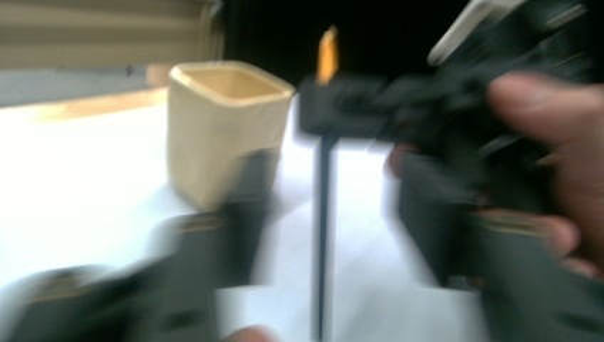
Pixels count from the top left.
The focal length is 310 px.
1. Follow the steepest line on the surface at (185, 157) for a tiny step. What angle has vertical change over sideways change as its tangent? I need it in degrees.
89
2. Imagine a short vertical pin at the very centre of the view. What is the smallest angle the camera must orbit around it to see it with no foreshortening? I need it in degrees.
31
